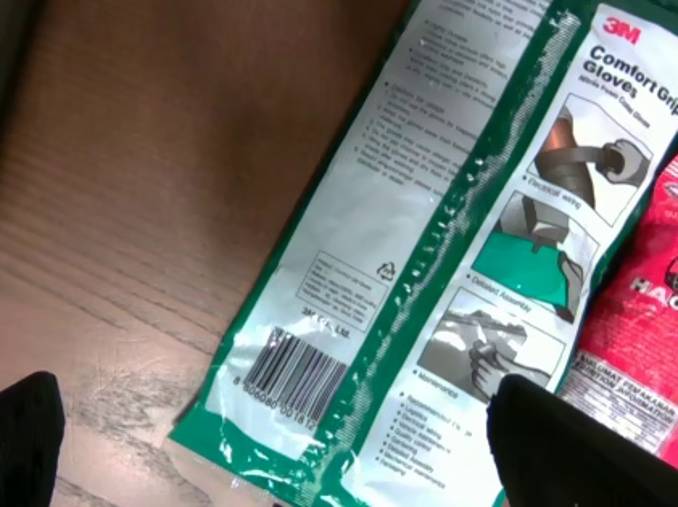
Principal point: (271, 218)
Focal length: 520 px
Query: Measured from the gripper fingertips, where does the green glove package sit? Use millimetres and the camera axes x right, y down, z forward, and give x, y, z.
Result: (131, -115, 131)
